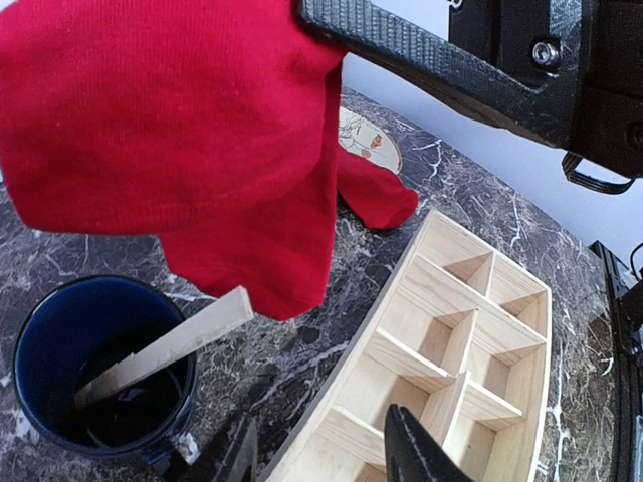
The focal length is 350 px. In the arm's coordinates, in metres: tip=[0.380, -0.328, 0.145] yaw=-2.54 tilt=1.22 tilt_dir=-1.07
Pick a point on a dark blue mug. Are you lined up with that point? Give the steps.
Dark blue mug: at (96, 320)
Where the gripper would land if it went straight down: (275, 462)
Error right in the image ≈ -0.107 m
Error up in the image ≈ 0.059 m
Image right, in the arm's axes = (cos(yaw), sin(yaw)) = (cos(-2.54), sin(-2.54)) = (-0.824, -0.566)
Image up, in the arm's axes = (-sin(yaw), cos(yaw)) = (0.566, -0.824)
Move = error right * image right + error up * image up = -0.107 * (-0.824, -0.566) + 0.059 * (0.566, -0.824) = (0.122, 0.012) m
Target = tip + move = (0.380, -0.328) + (0.122, 0.012) = (0.502, -0.316) m
Distance to move = sqrt(0.122^2 + 0.012^2) = 0.123 m
Lined up (within 0.02 m)? 0.123 >= 0.02, so no
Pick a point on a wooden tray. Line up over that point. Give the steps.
Wooden tray: at (452, 345)
Where the gripper would land if it went straight down: (275, 462)
Error right in the image ≈ 0.153 m
Error up in the image ≈ 0.102 m
Image right, in the arm's axes = (cos(yaw), sin(yaw)) = (cos(-2.54), sin(-2.54)) = (-0.824, -0.566)
Image up, in the arm's axes = (-sin(yaw), cos(yaw)) = (0.566, -0.824)
Move = error right * image right + error up * image up = 0.153 * (-0.824, -0.566) + 0.102 * (0.566, -0.824) = (-0.068, -0.171) m
Target = tip + move = (0.380, -0.328) + (-0.068, -0.171) = (0.312, -0.499) m
Distance to move = sqrt((-0.068)^2 + (-0.171)^2) = 0.184 m
Lined up before moving (within 0.02 m)? 0.184 >= 0.02, so no
